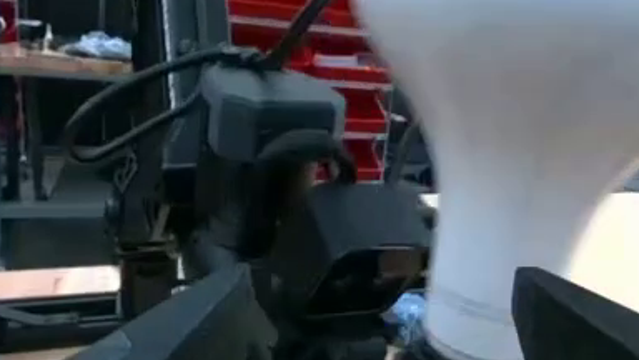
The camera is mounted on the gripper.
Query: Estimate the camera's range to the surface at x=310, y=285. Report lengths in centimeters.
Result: About 20.2 cm.
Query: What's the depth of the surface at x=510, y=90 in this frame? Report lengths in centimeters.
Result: Roughly 11.3 cm.
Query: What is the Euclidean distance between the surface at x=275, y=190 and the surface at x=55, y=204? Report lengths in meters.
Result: Just about 2.308 m.
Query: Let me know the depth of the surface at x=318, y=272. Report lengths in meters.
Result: I'd estimate 0.199 m.
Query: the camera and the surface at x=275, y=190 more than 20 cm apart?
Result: Yes.
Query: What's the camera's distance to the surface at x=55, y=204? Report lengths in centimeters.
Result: 227.2 cm or so.
